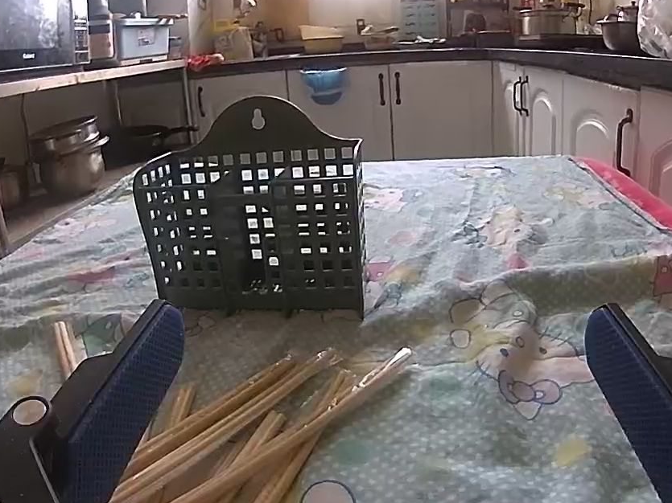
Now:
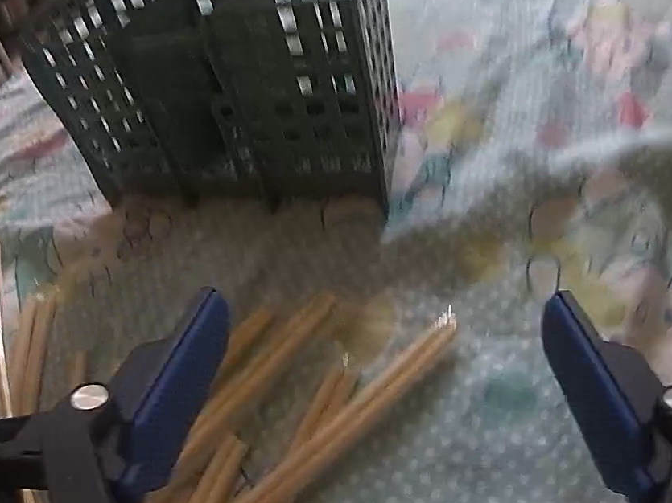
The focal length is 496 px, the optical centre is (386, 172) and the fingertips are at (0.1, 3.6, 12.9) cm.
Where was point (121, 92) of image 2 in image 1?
[190, 232]
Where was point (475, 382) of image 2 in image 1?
[423, 379]
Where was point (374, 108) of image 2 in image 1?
[359, 255]
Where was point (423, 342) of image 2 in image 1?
[393, 363]
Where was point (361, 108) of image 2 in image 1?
[353, 253]
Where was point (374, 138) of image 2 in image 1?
[358, 271]
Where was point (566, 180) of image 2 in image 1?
[472, 292]
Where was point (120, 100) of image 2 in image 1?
[190, 236]
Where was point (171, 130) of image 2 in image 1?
[225, 261]
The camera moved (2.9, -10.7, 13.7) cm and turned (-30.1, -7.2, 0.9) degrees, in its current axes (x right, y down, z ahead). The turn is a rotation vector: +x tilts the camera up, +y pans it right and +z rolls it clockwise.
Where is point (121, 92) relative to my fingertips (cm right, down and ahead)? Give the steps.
In image 1: (190, 232)
Lens distortion: too large to triangulate
Depth ≈ 20.8 cm
Right of the camera ≈ -12.5 cm
Down from the camera ≈ -3.7 cm
From the fingertips = (right, down, depth) - fingertips = (-12.5, -3.7, 20.8) - (0.1, 3.6, 12.9) = (-12.6, -7.3, 7.9) cm
Between the fingers? no
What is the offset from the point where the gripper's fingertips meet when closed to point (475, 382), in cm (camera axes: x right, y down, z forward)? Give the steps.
In image 1: (423, 379)
Lens distortion: noticeable, but triangulation still works here
Without the rotation = (423, 379) rotated by (30.1, 7.2, -0.9) degrees = (484, 107)
Parallax in y = 107 - 382 = -275 px
Pixels from centre = 107 - 172 = -65 px
Depth = (focal length · move down - pixels from centre · move ahead) / parallax = (496 · (-10.7) - (-65) · 13.7) / (-275) = (-5307.2 - (-890.5)) / (-275) = -4416.7 / (-275) = 16.1 cm
Right of the camera ≈ 3.1 cm
Down from the camera ≈ 7.4 cm
From the fingertips = (right, down, depth) - fingertips = (3.1, 7.4, 16.1) - (0.1, 3.6, 12.9) = (3.0, 3.8, 3.2) cm
Between the fingers? no
